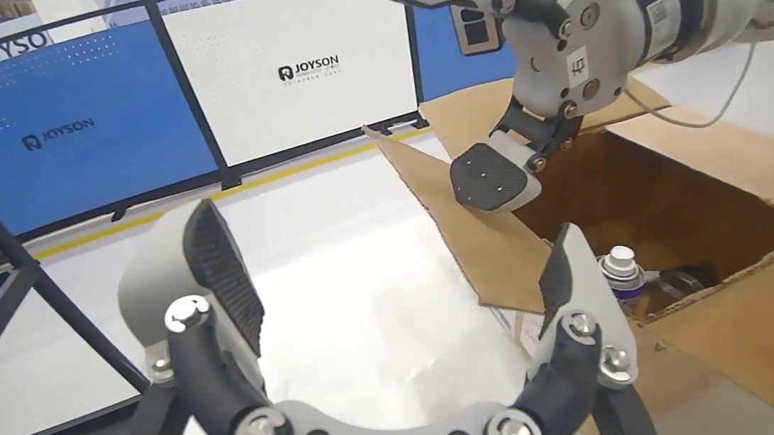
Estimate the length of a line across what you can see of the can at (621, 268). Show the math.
True size ≈ 4.8 cm
Opposite edges: (611, 249), (637, 299)
Size in the image = sqrt((637 - 611)^2 + (299 - 249)^2) = 56 px
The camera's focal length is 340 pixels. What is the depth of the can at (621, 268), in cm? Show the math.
Depth = focal length * true size / size in the image = 340 * 4.8 / 56 = 29.1 cm
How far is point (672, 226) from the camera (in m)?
0.43
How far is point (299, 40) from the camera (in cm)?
213.6
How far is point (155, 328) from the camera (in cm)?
7.6
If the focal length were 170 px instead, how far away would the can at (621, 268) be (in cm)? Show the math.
Depth = focal length * true size / size in the image = 170 * 4.8 / 56 = 14.6 cm
